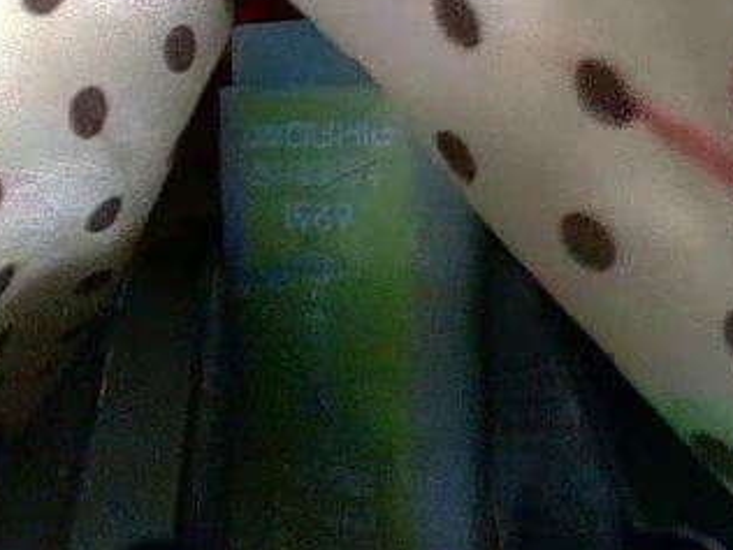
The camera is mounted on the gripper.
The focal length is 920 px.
Where along the depth axis is the green marker at (x=318, y=309), counting from the camera? (Unit: centimeters) -> 8.2 centimeters
Depth of the point at (x=625, y=228) from the viewer? (Unit: centimeters) -> 6.8 centimeters
How far does the point at (x=532, y=142) sit from the green marker at (x=318, y=309)? (Unit: centimeters) -> 2.5 centimeters
depth from camera for the point at (x=532, y=142)
(Unit: centimeters) -> 7.0 centimeters
Is the camera more than 4.2 centimeters away from the point at (x=416, y=474)? -> yep
What's the depth of the point at (x=676, y=203) in this frame? (Unit: centimeters) -> 6.6 centimeters
What's the z-distance of the point at (x=601, y=80) from the camera? (Unit: centimeters) -> 6.3 centimeters
does the point at (x=416, y=502) sit further than 5 centimeters away from the lens -> yep
